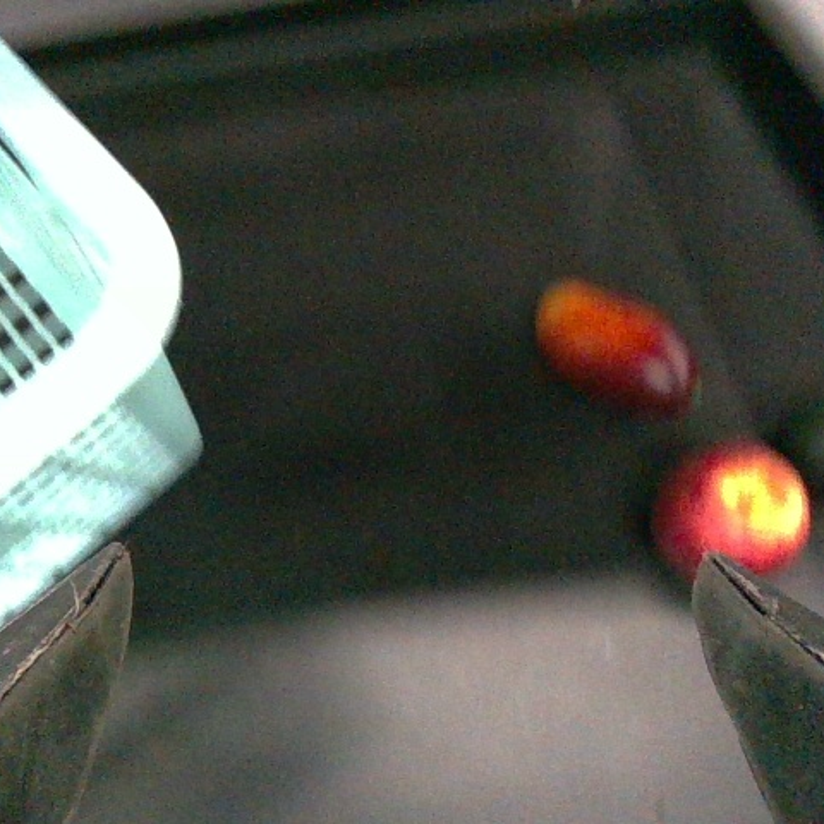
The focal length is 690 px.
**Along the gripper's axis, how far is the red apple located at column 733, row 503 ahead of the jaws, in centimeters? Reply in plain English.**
The approach-axis offset between the TCP and the red apple located at column 733, row 503 is 22 centimeters.

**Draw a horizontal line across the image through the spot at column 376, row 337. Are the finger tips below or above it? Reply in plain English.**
The finger tips appear below the spot at column 376, row 337 in the image.

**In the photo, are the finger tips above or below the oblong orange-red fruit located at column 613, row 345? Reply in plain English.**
In the photo, the finger tips are below the oblong orange-red fruit located at column 613, row 345.

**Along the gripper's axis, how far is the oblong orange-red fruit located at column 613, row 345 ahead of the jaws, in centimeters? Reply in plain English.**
The approach-axis offset between the TCP and the oblong orange-red fruit located at column 613, row 345 is 33 centimeters.

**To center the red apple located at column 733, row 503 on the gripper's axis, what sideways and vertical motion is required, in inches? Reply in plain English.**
The alignment correction needed for the red apple located at column 733, row 503 in the tool frame is 8 inches to the right and 6 inches down.

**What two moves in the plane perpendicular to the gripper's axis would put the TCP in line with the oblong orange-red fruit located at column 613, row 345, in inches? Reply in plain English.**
To line the gripper up with the oblong orange-red fruit located at column 613, row 345 in its own frame, it should move 6 inches to the right and 4 inches down.

